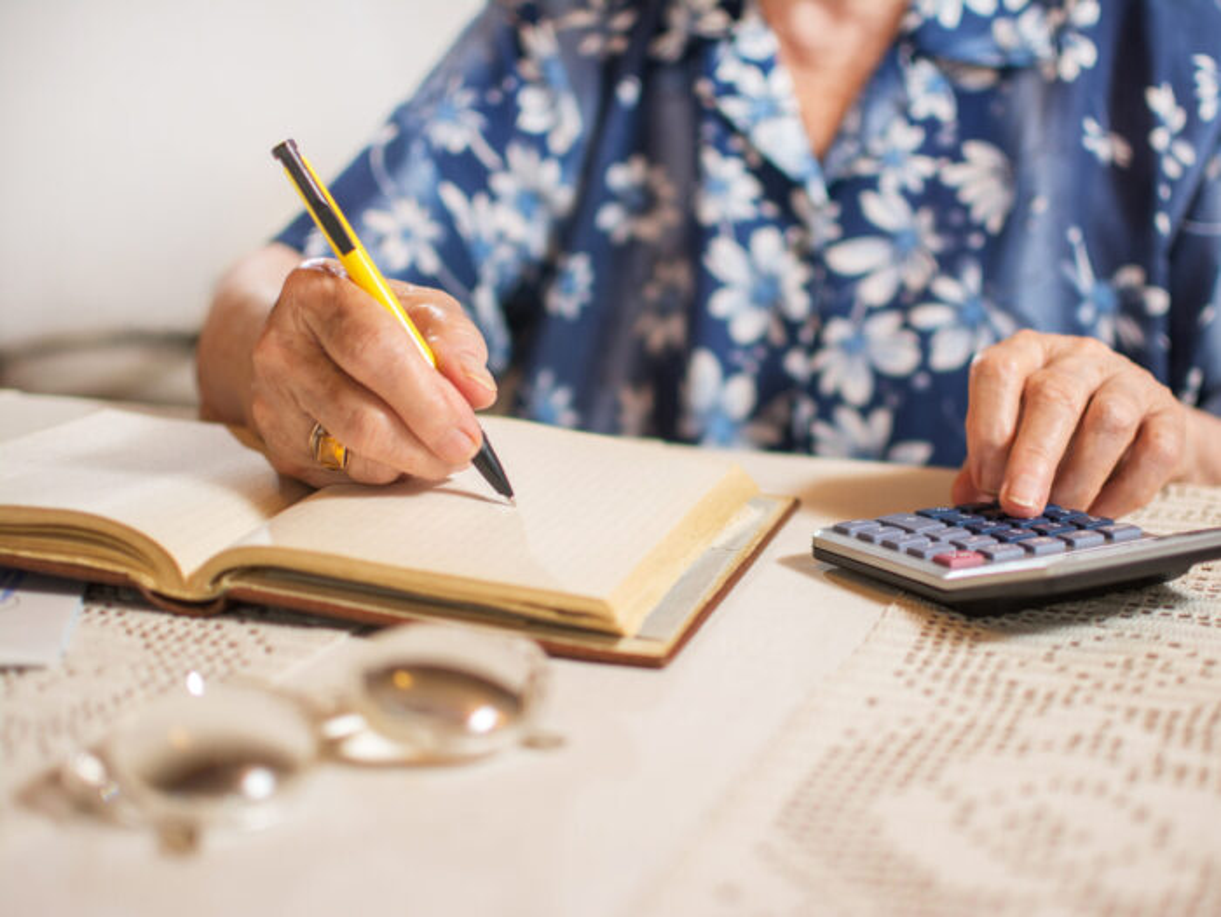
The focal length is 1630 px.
- Depth reading at the eyeglasses? Roughly is fine.
- It's about 16 inches away.
- Compared with the surface at (485, 764), is the yellow pen at (367, 276) closer to the camera?
- No
- Verify: the calculator keypad has smaller depth from the camera than the surface at (229, 365).
- Yes
